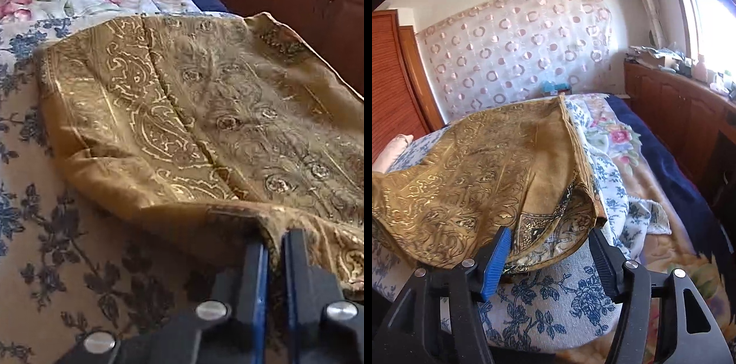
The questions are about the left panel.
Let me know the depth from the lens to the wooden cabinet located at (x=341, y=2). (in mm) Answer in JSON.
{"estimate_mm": 1238}

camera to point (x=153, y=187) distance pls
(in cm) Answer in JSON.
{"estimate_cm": 21.9}

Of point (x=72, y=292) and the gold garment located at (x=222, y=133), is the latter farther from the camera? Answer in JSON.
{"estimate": true}

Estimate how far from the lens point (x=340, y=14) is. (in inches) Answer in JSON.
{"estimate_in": 49.6}

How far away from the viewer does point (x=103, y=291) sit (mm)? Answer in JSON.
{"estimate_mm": 200}

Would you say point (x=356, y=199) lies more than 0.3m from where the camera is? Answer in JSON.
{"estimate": false}

